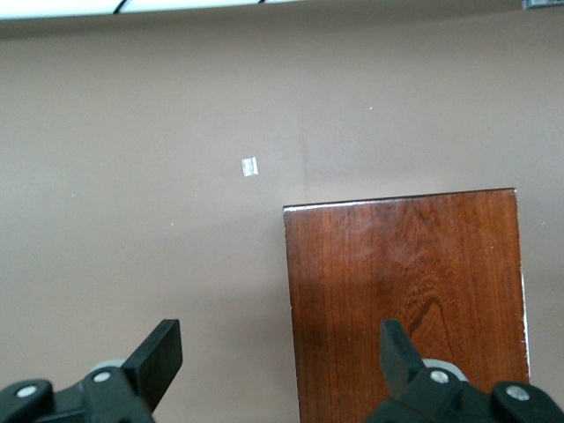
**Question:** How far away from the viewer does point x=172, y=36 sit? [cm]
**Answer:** 58.9 cm

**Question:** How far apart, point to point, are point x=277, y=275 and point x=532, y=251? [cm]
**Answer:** 43.8 cm

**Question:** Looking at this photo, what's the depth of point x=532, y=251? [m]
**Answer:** 0.577 m

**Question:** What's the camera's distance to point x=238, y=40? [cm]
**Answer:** 58.6 cm

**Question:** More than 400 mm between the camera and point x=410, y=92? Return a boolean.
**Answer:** True

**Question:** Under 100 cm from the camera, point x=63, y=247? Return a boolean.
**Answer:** True

